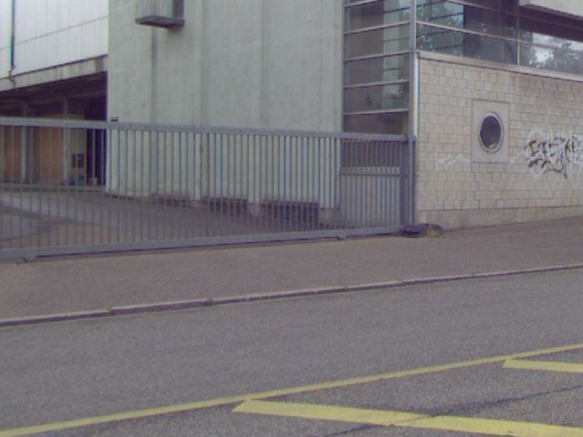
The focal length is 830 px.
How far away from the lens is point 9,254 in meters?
12.7

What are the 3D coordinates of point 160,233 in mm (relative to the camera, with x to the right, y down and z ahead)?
(-2335, 240, 15838)

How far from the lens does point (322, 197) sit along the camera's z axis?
19281 millimetres

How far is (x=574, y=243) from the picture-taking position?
46.0 feet

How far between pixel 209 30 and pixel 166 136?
361 centimetres

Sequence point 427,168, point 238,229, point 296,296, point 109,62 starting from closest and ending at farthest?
point 296,296 < point 238,229 < point 427,168 < point 109,62

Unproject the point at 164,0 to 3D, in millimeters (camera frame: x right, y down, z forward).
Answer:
(-3755, -6316, 25471)

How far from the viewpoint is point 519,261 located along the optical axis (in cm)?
1198

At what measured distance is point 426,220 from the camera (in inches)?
658

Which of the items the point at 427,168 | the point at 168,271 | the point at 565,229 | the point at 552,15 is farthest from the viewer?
the point at 552,15

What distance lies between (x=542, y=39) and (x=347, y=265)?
1092 cm

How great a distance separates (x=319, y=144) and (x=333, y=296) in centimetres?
1032

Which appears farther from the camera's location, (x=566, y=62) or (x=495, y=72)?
(x=566, y=62)

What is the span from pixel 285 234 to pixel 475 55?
656 cm

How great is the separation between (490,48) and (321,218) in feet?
21.9

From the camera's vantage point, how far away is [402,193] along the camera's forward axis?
17350mm

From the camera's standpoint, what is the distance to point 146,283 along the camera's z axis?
34.1ft

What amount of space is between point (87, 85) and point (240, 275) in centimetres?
3021

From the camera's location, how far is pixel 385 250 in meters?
13.4

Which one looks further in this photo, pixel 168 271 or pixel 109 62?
pixel 109 62

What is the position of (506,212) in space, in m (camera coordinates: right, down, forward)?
(5.12, -0.12, 19.27)

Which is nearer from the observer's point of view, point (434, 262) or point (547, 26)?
point (434, 262)

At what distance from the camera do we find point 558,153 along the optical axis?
802 inches
